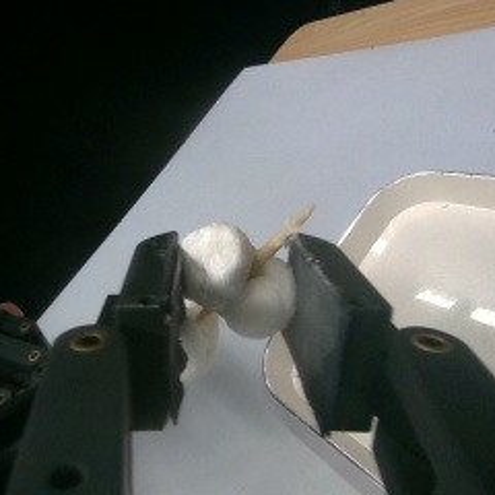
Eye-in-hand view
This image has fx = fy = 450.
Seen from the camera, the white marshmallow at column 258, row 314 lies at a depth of 9.7 cm.
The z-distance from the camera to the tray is 21.3 cm.
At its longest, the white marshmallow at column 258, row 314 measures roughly 1.9 cm.
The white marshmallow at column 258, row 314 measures 1.1 cm across.
